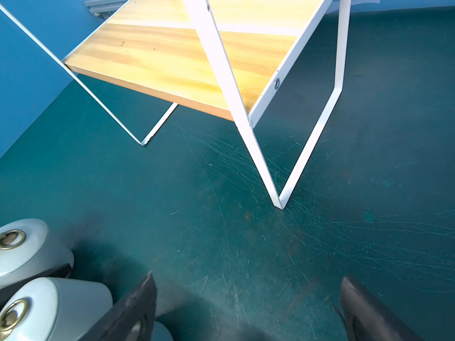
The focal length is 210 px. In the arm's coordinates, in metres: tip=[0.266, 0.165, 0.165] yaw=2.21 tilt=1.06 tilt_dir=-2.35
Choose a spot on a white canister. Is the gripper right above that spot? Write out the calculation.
White canister: pixel (20, 250)
Where the gripper would land: (282, 310)
Gap right in the image ≈ -0.292 m
Gap up in the image ≈ 0.054 m
Image right, in the arm's axes = (cos(yaw), sin(yaw)) = (cos(2.21), sin(2.21)) = (-0.597, 0.803)
Image up, in the arm's axes = (-sin(yaw), cos(yaw)) = (-0.803, -0.597)
Move = gap right × image right + gap up × image up = -0.292 × (-0.597, 0.803) + 0.054 × (-0.803, -0.597) = (0.131, -0.267) m
Target = tip + move = (0.266, 0.165) + (0.131, -0.267) = (0.397, -0.102) m
Distance to move = √(0.131² + (-0.267)²) = 0.297 m
Lined up (within 0.02 m)? 0.297 ≥ 0.02, so no
